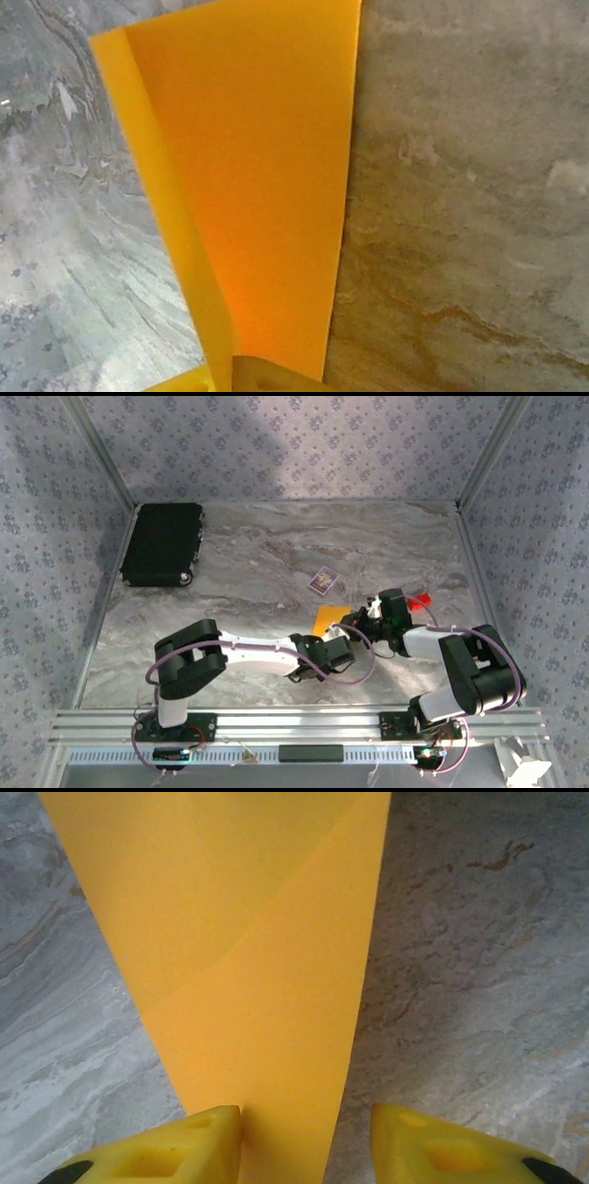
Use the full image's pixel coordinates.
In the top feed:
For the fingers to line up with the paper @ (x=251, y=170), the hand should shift 0.3 cm to the right.
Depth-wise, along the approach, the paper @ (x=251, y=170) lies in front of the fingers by 1.6 cm.
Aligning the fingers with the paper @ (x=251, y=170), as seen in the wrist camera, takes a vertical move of 3.4 cm up.
